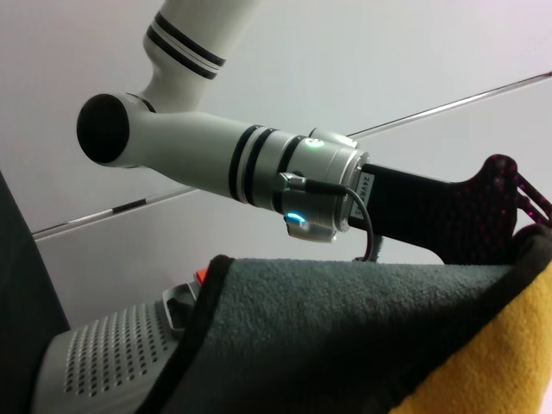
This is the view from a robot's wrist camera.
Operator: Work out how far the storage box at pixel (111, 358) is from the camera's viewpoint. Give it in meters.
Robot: 0.460 m.
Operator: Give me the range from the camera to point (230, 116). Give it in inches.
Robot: 26.4 in.
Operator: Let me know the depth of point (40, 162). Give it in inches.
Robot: 23.9 in.
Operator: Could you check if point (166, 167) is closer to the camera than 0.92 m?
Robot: Yes.
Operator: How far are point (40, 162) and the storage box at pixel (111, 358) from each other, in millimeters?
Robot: 269 mm.
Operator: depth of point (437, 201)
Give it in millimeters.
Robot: 319 mm.
